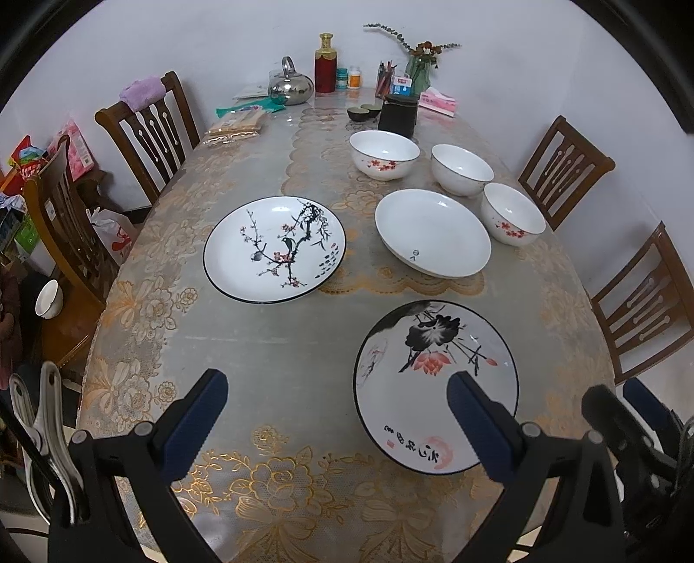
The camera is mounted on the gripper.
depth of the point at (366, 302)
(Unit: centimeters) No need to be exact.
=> 31
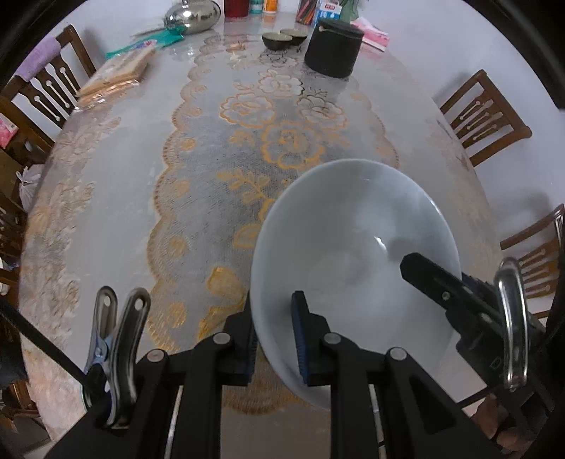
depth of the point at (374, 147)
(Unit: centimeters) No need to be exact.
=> 25
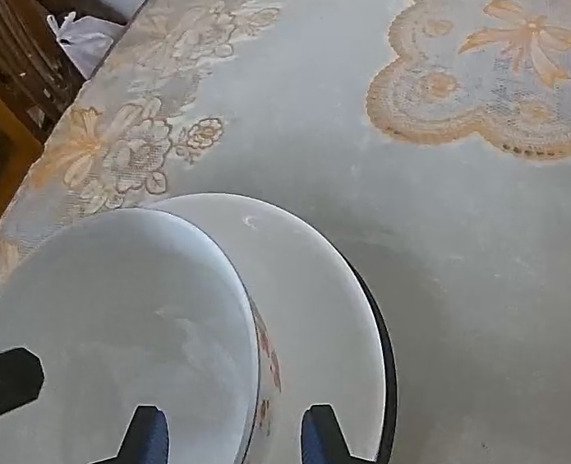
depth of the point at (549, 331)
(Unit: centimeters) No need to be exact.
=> 18
